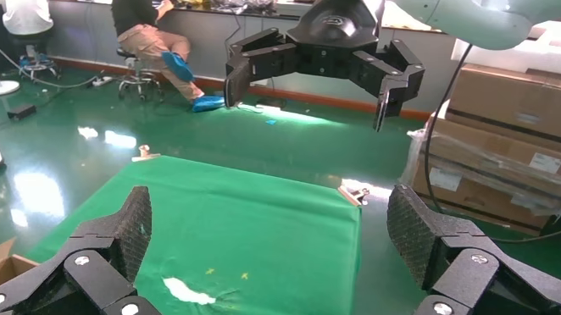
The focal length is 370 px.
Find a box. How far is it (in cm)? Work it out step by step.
Pixel: (541, 109)
Edges: (525, 141), (541, 74)
Size in the image = √((541 - 525)² + (141 - 74)²) = 69 px
True size ≈ 31.1 cm
Depth = focal length × true size / size in the image = 370 × 31.1 / 69 = 166.8 cm
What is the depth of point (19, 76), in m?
4.411
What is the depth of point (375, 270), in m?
1.760
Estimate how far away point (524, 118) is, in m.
1.744
